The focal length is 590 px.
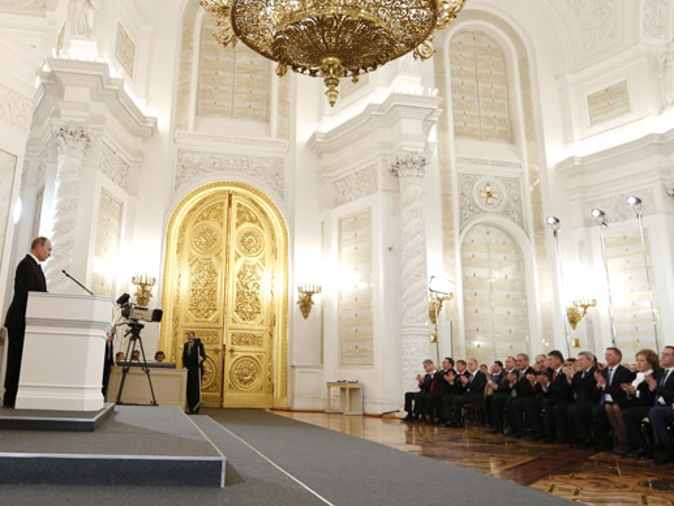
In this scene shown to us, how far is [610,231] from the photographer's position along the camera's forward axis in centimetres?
1233

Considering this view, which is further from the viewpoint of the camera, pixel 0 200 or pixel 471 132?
pixel 471 132

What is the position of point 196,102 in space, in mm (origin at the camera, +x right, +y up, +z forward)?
(-2976, 3192, 12734)

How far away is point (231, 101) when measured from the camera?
13.0 meters

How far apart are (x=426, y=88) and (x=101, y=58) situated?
20.0 ft

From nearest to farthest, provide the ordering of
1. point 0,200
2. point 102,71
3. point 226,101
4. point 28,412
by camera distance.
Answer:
point 28,412, point 0,200, point 102,71, point 226,101

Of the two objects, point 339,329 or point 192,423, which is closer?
point 192,423

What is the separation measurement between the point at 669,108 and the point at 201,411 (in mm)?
10850

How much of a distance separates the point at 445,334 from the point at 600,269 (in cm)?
377

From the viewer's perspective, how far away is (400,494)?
3.52 m

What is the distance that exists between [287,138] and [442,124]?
3377 mm

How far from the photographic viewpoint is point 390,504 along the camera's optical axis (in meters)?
3.23

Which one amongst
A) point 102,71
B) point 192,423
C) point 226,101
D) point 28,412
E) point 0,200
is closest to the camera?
point 28,412

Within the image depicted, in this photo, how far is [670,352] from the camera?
5577mm

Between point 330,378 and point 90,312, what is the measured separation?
283 inches

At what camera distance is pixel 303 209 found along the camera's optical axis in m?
12.3

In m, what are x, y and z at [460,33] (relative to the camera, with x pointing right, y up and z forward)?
(2.90, 5.14, 13.81)

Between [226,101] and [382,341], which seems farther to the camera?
[226,101]

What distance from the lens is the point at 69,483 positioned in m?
3.00

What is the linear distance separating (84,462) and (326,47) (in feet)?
14.7

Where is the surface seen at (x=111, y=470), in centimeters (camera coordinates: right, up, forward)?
(-113, -109, 305)

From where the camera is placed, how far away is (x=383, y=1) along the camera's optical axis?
5736 millimetres

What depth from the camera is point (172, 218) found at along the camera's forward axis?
11916 mm
